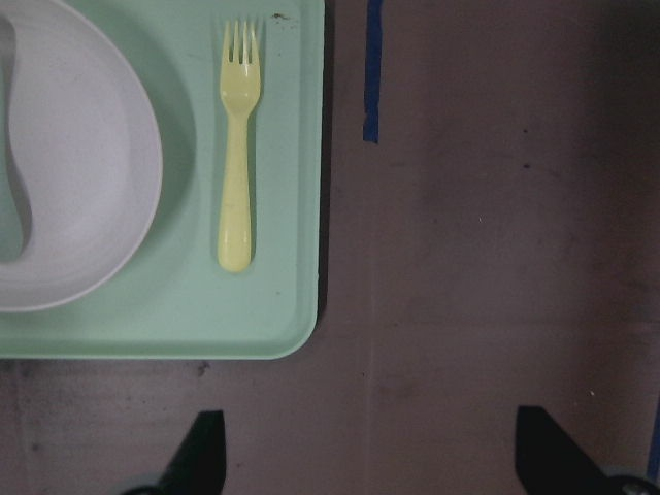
Prompt: Estimate the camera's range to pixel (222, 405).
Response: about 351 millimeters

Prompt: I want to know how far pixel (192, 185) is from the camera.
Response: about 320 millimeters

Prompt: Camera-to-pixel (440, 172) range?
Response: about 328 millimeters

Prompt: depth of pixel (338, 162)
Response: about 323 millimeters

Prompt: If I'm looking through this camera, how far away is pixel (591, 182)?
Response: about 335 millimeters

